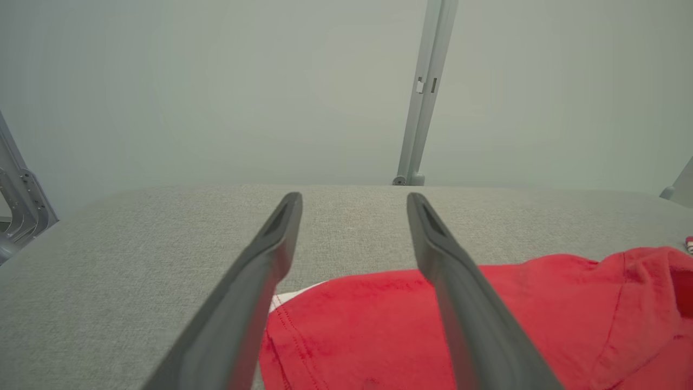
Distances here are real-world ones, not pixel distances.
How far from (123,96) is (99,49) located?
0.101 metres

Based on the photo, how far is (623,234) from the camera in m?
0.344

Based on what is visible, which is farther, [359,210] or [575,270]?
[359,210]

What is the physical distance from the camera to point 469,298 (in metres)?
0.065

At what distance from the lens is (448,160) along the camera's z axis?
74.8cm

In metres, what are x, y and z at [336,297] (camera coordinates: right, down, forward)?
(-0.008, 0.091, 0.214)

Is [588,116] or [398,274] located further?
[588,116]

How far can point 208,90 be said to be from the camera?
59.0 cm

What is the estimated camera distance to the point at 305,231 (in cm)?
30.1

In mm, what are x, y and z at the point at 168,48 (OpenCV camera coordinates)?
(-375, -288, 543)

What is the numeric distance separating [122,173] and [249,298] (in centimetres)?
81.5

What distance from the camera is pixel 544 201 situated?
1.379ft

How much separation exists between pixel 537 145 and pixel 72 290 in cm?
97.1

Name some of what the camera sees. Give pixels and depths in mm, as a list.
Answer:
- red cloth [351, 325]: 192 mm

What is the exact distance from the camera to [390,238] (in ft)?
0.986

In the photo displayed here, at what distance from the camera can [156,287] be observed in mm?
225

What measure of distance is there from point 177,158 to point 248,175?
0.582ft

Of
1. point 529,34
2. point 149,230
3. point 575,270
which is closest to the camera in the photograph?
point 575,270
